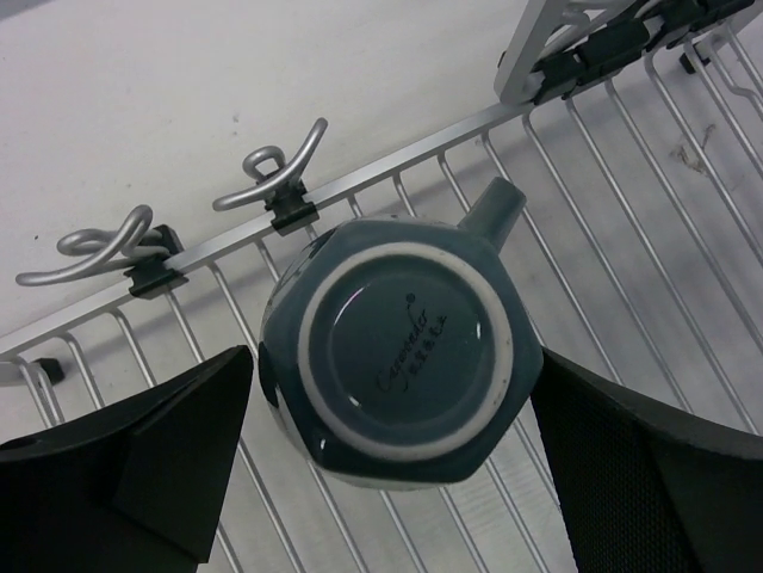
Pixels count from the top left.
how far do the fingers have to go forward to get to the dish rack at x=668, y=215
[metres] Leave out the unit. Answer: 0.131
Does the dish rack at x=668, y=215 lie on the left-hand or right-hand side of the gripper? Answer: right
